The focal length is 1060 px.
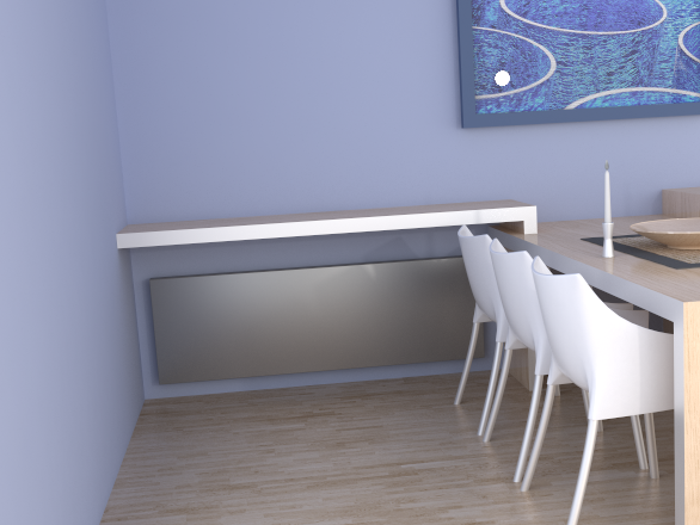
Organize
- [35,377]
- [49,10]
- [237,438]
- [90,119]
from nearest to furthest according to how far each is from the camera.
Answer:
[35,377] → [49,10] → [90,119] → [237,438]

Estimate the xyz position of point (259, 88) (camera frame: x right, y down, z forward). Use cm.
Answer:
(-42, -80, 496)

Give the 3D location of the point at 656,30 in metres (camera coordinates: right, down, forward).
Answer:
(1.45, -1.10, 5.04)

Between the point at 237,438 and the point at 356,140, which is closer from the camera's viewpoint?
the point at 237,438

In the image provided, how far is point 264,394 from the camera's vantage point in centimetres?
503

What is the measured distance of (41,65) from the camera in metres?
3.13

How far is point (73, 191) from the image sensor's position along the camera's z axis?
3.51 meters

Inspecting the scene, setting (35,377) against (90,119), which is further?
(90,119)

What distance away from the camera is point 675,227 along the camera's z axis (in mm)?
4111

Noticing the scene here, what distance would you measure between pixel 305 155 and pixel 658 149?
173 centimetres

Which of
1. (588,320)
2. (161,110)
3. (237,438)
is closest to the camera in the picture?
(588,320)

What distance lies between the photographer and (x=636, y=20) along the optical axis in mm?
5022

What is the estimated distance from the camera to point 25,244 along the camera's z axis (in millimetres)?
2701

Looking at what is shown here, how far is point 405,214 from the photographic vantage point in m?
4.66

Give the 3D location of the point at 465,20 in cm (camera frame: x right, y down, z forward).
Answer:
(53, -112, 494)

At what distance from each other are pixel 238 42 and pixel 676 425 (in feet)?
9.37

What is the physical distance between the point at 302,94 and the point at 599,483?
2361 millimetres

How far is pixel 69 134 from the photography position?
11.6ft

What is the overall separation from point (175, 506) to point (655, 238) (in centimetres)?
195

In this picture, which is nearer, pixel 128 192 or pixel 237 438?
pixel 237 438

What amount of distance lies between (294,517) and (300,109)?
221 centimetres

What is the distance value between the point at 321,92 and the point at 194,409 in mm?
1584

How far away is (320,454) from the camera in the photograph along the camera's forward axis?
4049mm
